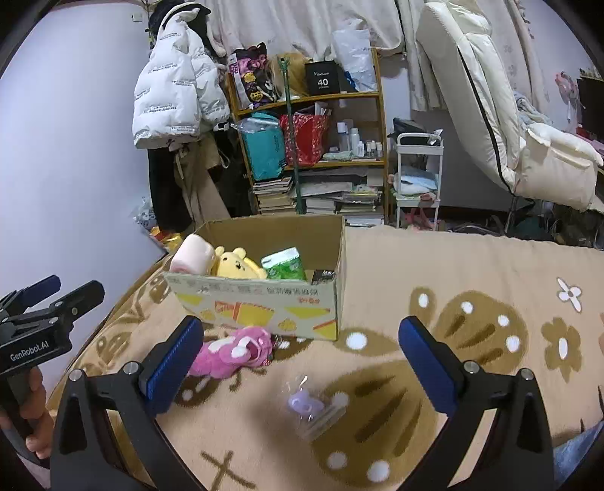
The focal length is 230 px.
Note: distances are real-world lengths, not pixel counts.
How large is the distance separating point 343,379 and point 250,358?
115 millimetres

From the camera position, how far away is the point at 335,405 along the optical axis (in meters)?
0.222

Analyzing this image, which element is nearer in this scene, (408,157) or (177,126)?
(177,126)

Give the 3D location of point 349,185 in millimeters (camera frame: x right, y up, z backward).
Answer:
(238, 326, -1110)

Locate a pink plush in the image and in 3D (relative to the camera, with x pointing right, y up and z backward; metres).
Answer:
[230,352], at (-0.084, -0.121, -0.250)

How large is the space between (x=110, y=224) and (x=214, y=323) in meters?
1.054

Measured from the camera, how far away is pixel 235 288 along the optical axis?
0.263 metres

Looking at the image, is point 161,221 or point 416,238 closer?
point 416,238

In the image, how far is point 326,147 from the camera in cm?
107.8

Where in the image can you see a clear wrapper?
(307, 405)

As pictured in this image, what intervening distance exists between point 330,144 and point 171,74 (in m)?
0.852

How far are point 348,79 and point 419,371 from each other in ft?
3.614

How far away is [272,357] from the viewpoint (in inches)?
11.23

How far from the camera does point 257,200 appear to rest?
1.191 metres

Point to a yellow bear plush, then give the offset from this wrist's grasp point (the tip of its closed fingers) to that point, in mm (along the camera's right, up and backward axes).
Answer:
(237,263), offset (-93, 19, -197)

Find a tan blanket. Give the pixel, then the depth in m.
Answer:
[452,271], 0.354 m

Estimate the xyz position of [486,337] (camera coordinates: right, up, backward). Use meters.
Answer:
(0.260, -0.121, -0.235)

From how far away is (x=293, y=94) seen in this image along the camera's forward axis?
89.8cm

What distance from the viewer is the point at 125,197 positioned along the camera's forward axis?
96.6 centimetres

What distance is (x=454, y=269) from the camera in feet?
1.169

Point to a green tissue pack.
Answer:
(285,264)

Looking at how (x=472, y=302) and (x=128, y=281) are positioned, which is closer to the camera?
(x=472, y=302)
